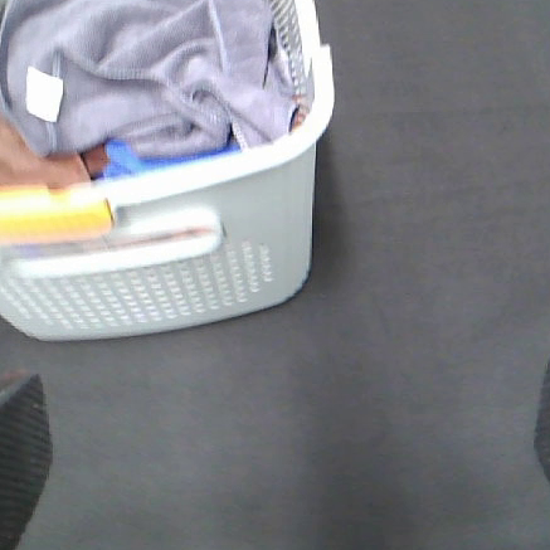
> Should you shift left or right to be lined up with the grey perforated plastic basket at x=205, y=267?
Left.
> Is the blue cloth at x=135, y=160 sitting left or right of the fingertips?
Left.
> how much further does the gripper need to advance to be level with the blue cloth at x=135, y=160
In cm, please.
37.2 cm.
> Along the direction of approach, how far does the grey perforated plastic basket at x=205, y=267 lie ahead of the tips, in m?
0.251 m.
